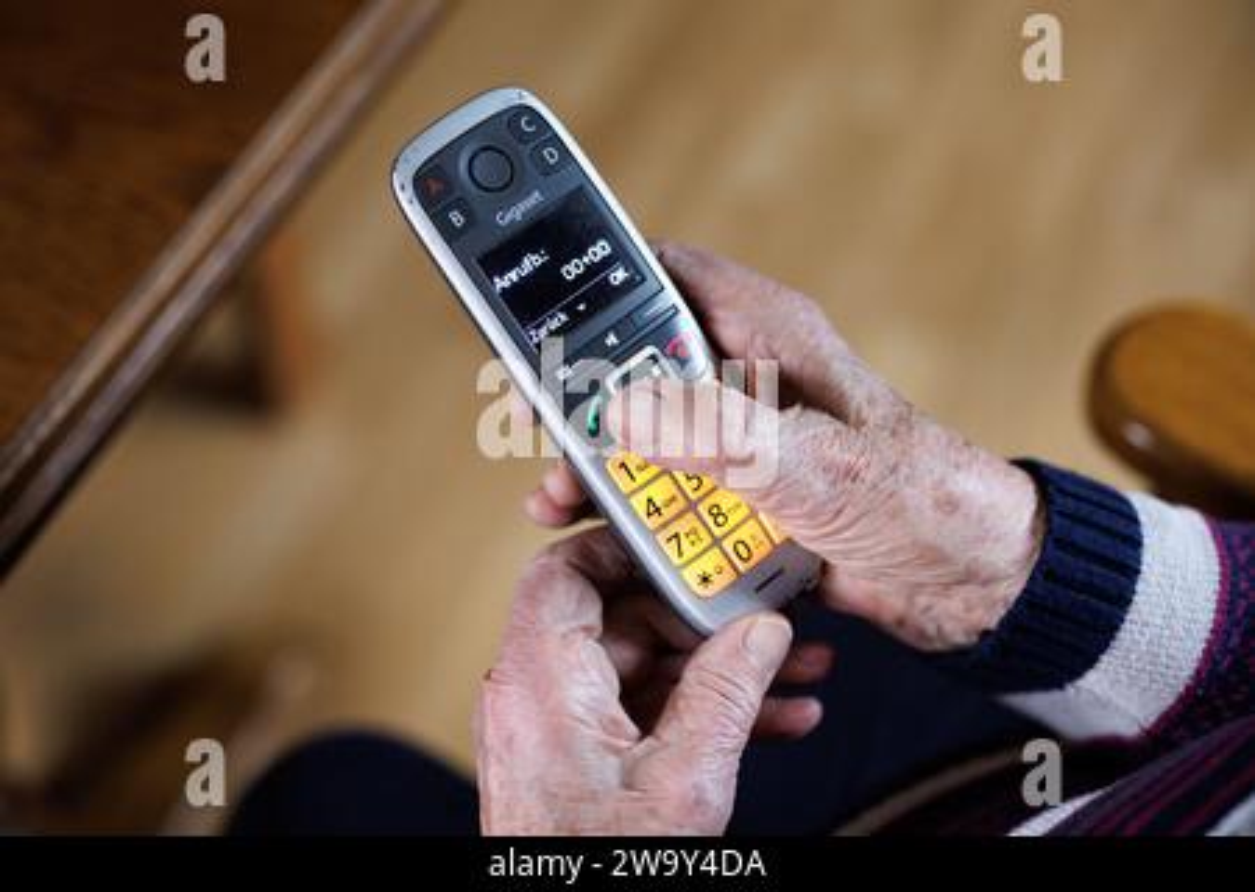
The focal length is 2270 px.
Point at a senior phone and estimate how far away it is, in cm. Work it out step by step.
Position in the image: (589, 341)
Endpoints: (450, 112), (746, 609)
Size in pixels = √((746 - 450)² + (609 - 112)²) = 578 px
True size ≈ 14.4 cm
Distance = focal length · true size / size in pixels = 2270 · 14.4 / 578 = 56.6 cm
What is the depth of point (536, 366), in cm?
55.9
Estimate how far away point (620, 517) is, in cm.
56.6
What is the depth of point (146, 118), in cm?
61.3
